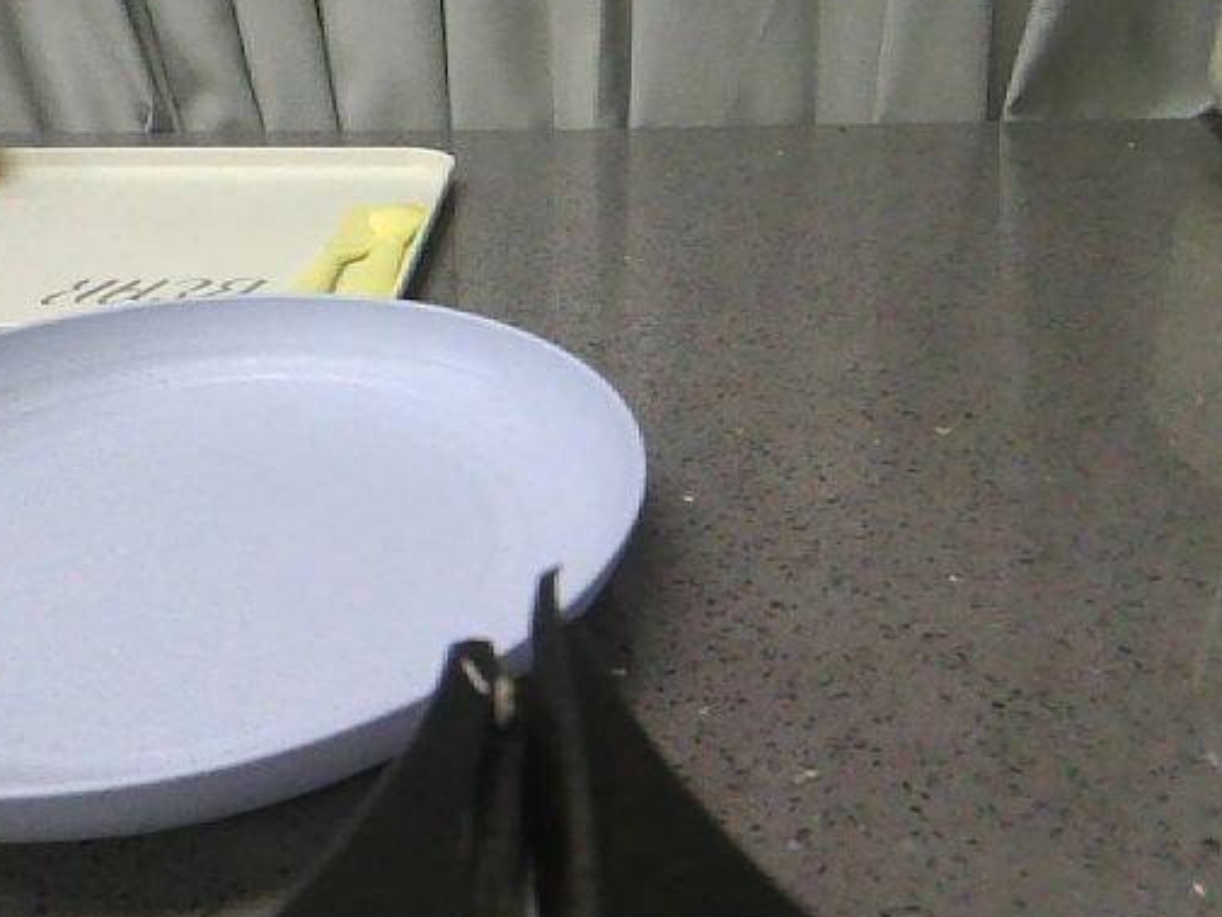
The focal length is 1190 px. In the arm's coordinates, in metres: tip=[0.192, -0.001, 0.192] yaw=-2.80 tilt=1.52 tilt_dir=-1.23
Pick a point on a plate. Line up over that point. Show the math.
Plate: at (117, 572)
Spot straight below the gripper: below the image
Error right in the image ≈ -0.103 m
Error up in the image ≈ 0.158 m
Image right, in the arm's axes = (cos(yaw), sin(yaw)) = (cos(-2.80), sin(-2.80)) = (-0.942, -0.335)
Image up, in the arm's axes = (-sin(yaw), cos(yaw)) = (0.335, -0.942)
Move = error right × image right + error up × image up = -0.103 × (-0.942, -0.335) + 0.158 × (0.335, -0.942) = (0.150, -0.114) m
New position = tip + move = (0.192, -0.001) + (0.150, -0.114) = (0.342, -0.115) m
Distance to move = √(0.150² + (-0.114)²) = 0.188 m
Lined up before moving (within 0.02 m)? 0.188 ≥ 0.02, so no
